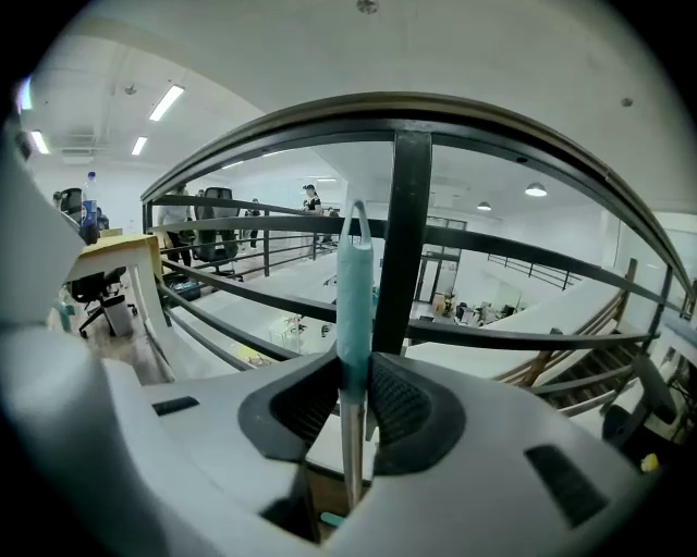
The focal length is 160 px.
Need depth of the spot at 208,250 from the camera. 1.467 meters.
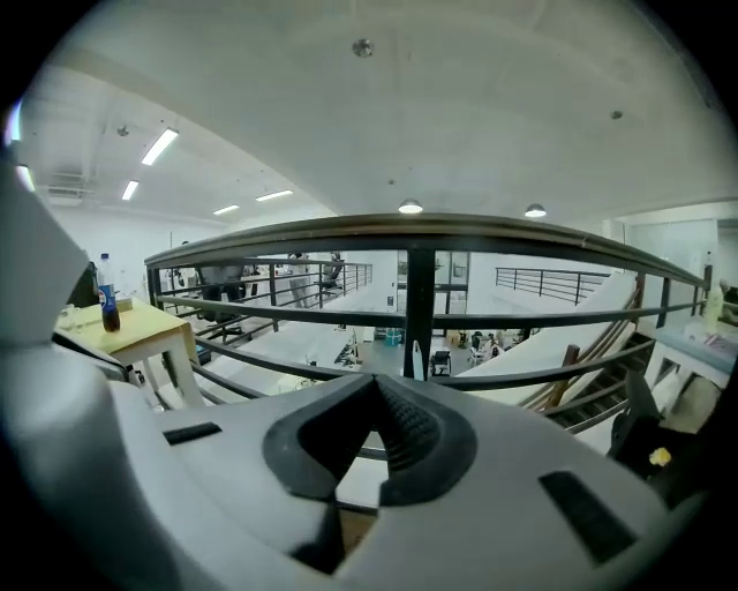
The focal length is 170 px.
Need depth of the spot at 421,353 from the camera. 0.386 meters.
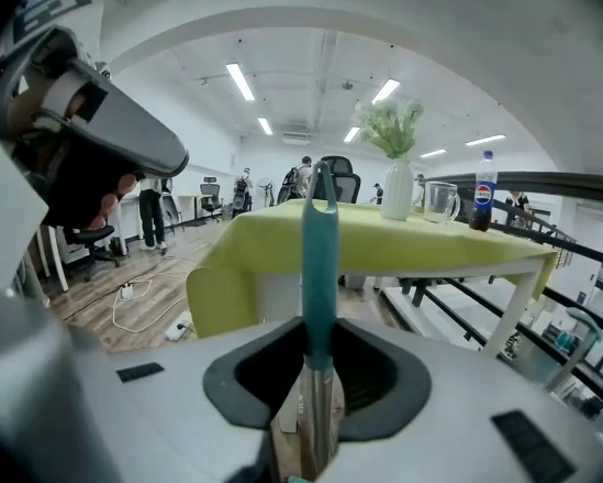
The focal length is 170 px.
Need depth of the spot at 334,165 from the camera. 1.340 meters.
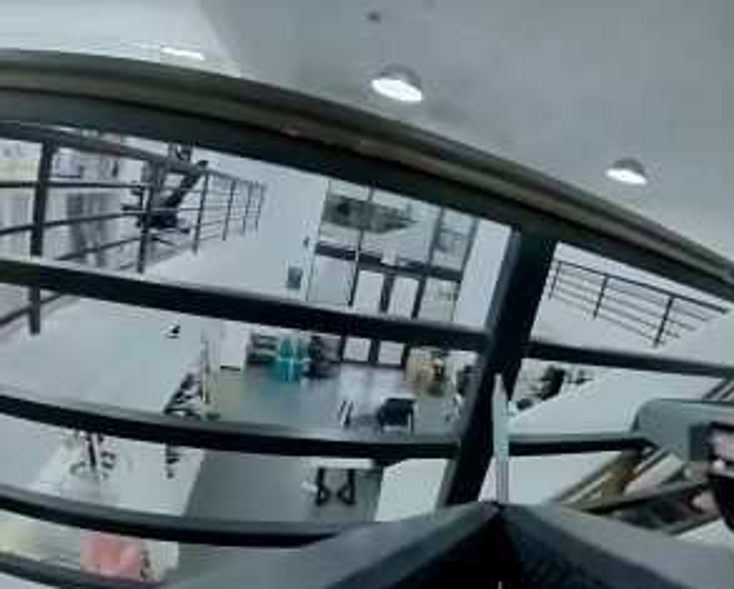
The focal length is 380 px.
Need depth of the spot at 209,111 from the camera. 0.376 meters.
